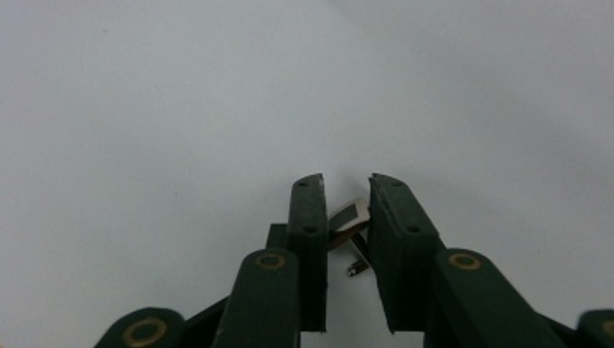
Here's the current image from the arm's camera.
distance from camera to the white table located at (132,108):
12.0 centimeters
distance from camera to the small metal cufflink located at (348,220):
9.0 centimeters
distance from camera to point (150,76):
12.2 centimeters
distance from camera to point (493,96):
12.0 centimeters
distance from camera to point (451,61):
12.1 centimeters
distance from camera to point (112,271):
11.4 centimeters
